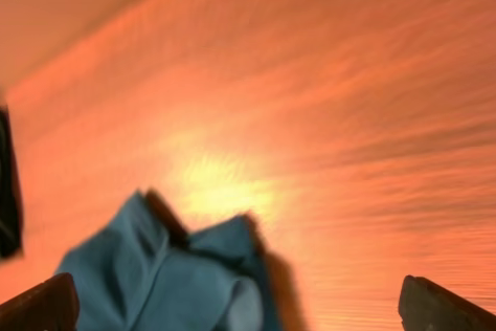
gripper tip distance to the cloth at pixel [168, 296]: 25.3 cm
